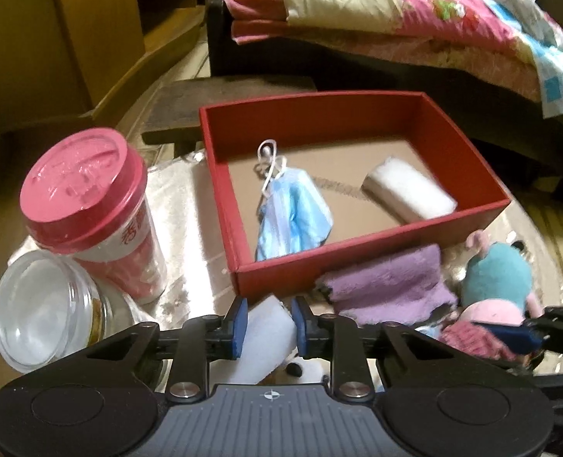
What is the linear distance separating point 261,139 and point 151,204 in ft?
0.464

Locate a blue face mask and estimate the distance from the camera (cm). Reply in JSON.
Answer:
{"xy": [295, 217], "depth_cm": 25.5}

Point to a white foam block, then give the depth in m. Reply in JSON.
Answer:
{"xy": [268, 336], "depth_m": 0.121}

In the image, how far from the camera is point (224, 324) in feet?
0.336

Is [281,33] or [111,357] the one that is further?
[281,33]

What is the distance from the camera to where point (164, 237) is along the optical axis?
261mm

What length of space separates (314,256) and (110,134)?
0.484 feet

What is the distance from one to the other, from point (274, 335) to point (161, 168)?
0.845 feet

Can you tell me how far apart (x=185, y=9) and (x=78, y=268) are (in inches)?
58.93

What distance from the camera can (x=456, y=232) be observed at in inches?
9.52

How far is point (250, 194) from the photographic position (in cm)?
29.5

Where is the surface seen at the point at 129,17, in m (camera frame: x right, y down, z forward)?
(-0.437, -0.631, 0.591)

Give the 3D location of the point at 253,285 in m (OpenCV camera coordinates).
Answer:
(-0.019, 0.039, 0.196)

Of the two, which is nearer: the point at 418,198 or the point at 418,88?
the point at 418,198

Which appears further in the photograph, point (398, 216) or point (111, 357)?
point (398, 216)

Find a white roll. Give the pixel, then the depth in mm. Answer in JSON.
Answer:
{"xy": [411, 193], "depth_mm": 279}

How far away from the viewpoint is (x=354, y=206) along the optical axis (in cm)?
29.5

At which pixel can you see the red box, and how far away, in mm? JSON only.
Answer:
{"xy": [298, 270], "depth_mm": 196}

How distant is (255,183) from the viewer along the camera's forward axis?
0.303 metres

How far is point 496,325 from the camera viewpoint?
139 millimetres

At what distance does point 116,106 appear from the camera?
68.2 centimetres
